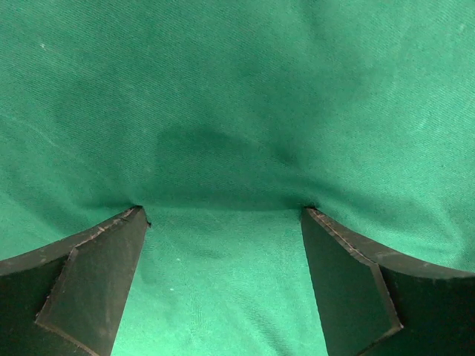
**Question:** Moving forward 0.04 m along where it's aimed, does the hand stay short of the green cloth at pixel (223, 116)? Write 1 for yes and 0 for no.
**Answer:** 0

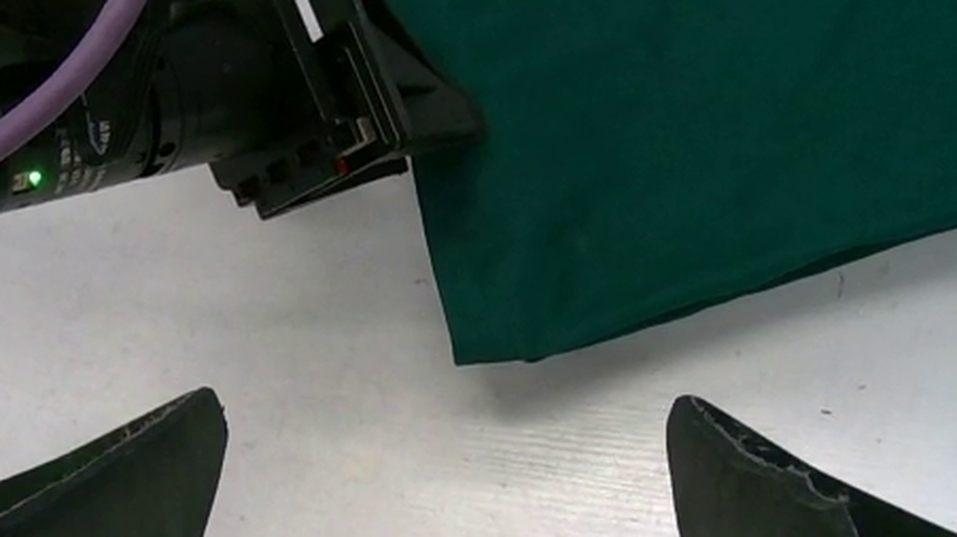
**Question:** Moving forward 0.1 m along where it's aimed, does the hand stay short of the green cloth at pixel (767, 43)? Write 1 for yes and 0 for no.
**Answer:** 1

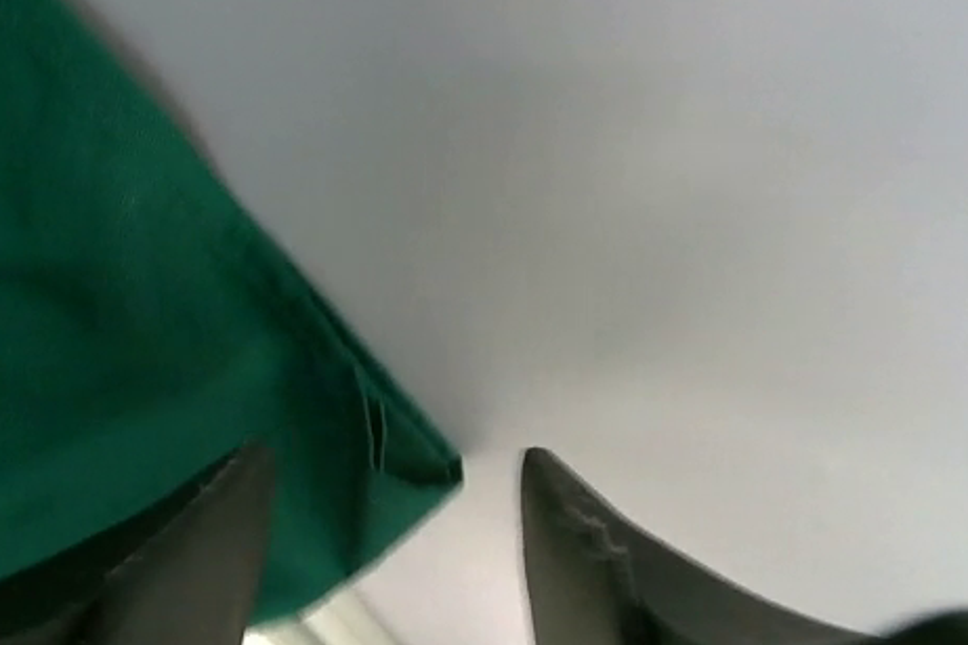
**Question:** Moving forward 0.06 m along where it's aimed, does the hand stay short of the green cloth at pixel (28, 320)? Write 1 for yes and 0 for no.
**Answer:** 0

